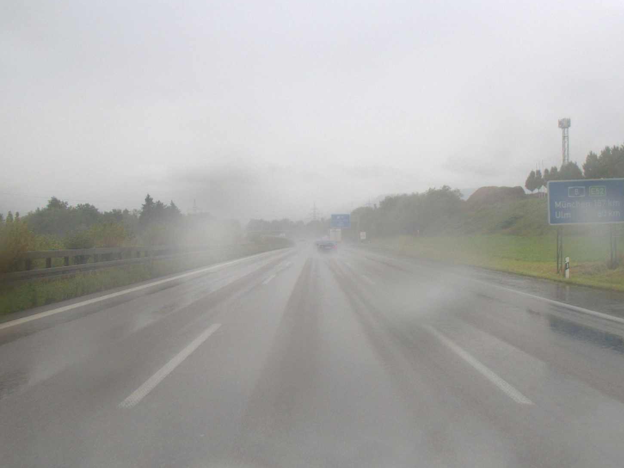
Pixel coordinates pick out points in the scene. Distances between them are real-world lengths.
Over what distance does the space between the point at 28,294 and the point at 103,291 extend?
502 centimetres

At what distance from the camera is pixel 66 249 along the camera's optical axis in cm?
2136

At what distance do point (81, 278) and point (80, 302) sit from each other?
2953 millimetres

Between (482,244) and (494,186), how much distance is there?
2.62 metres

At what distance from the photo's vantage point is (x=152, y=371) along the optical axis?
7.86 meters

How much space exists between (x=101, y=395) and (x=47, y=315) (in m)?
7.34

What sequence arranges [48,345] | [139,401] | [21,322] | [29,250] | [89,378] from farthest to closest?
[29,250]
[21,322]
[48,345]
[89,378]
[139,401]

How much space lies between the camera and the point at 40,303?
51.6 ft

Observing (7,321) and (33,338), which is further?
(7,321)

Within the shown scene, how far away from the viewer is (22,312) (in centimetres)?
1450

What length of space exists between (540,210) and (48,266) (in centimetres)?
2155

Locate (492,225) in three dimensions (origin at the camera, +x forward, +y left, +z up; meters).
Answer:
(32.04, -8.38, 0.37)

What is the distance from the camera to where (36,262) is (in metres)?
17.8

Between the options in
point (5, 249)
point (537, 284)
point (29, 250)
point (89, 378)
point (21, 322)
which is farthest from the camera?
point (537, 284)

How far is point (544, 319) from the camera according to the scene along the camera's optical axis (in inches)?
1231

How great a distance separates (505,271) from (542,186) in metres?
4.08

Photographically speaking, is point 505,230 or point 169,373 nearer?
point 169,373

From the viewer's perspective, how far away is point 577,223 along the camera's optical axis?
3108cm

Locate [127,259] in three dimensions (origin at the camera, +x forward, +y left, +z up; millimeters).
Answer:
(25231, 6626, -871)

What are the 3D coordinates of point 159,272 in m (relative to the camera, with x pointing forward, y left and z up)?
(27.96, 6.08, -1.47)

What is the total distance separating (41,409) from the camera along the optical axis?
20.6ft

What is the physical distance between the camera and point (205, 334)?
35.7ft
